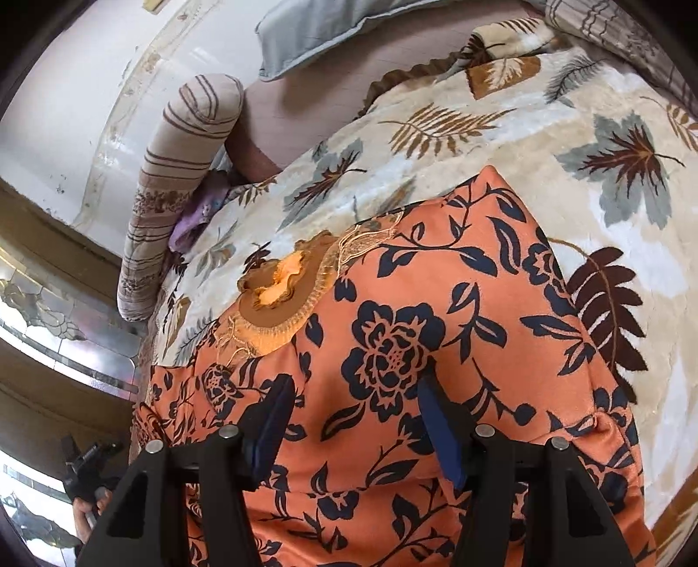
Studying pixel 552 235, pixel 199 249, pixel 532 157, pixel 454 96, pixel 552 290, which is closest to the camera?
pixel 552 290

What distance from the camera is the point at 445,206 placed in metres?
0.187

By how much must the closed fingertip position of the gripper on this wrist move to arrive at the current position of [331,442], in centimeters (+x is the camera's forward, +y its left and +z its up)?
(2.7, 1.5, -5.1)

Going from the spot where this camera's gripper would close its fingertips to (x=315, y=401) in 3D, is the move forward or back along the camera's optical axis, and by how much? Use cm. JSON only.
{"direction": "forward", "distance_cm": 4.3}

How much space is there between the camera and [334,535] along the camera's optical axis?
133 millimetres

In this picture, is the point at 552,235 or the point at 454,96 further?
the point at 454,96

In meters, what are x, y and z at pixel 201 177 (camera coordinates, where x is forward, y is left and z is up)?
(0.431, 0.307, 0.261)

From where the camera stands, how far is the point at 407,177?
0.248m

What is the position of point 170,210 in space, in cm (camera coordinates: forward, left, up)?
(43.7, 38.2, 20.2)

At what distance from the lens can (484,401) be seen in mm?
123

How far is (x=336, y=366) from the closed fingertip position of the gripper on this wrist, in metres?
0.049

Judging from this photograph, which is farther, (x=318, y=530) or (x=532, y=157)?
(x=532, y=157)

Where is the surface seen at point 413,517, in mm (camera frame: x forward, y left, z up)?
(117, -35, -123)

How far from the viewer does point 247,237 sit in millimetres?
425

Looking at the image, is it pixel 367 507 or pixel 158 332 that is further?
pixel 158 332

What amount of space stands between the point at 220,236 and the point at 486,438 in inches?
22.34

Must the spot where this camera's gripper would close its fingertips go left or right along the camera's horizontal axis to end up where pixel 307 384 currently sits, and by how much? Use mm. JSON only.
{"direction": "left", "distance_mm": 34}

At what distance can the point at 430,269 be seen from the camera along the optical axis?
170 millimetres

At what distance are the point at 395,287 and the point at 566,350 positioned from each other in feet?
0.380

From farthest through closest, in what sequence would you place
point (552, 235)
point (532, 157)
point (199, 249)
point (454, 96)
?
1. point (199, 249)
2. point (454, 96)
3. point (532, 157)
4. point (552, 235)

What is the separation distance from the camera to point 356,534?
0.127 metres

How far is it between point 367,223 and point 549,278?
0.161 metres

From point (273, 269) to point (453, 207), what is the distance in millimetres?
214

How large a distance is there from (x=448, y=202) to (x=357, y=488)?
21.2 centimetres

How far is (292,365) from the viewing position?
0.200 m

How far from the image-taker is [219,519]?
0.041 m

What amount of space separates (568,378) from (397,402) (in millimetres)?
99
